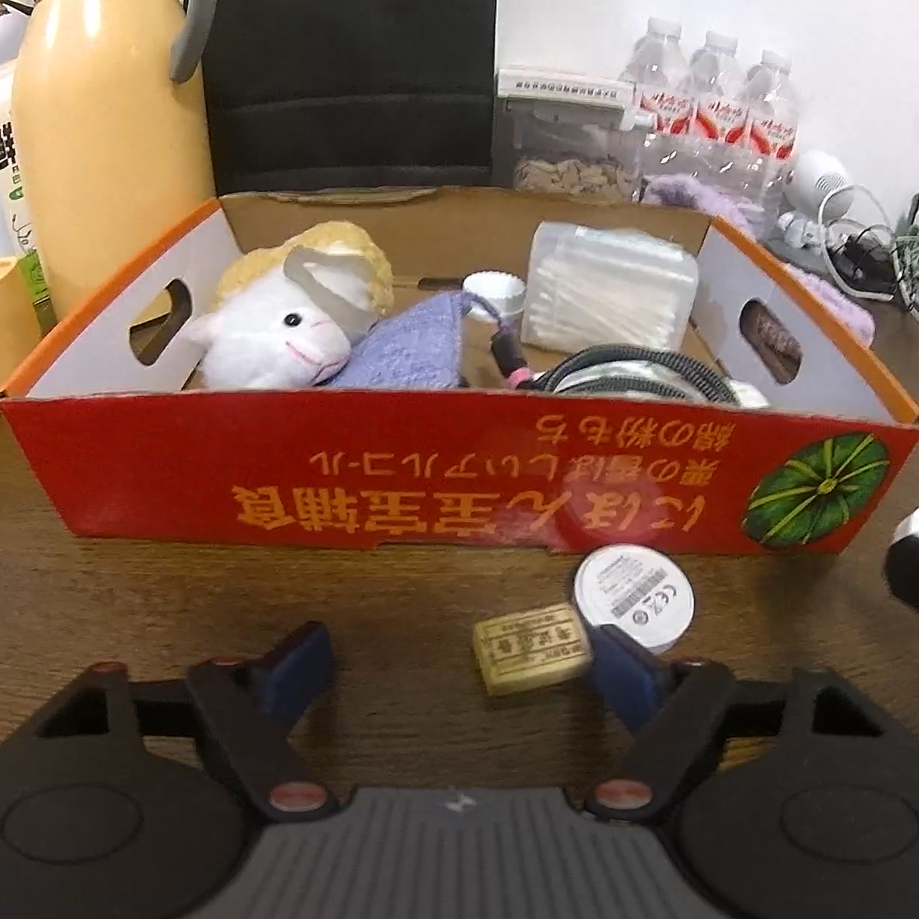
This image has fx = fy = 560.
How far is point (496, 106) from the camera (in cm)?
36.3
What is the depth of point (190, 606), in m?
0.17
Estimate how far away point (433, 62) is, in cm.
32.7
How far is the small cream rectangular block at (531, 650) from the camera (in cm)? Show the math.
Real span: about 2.3 cm
Endpoints: (523, 611), (540, 688)
Apparent span = sqrt((540 - 523)^2 + (688 - 611)^2) = 79 px
Distance = focal length * real span / apparent span = 560 * 2.3 / 79 = 16.3 cm
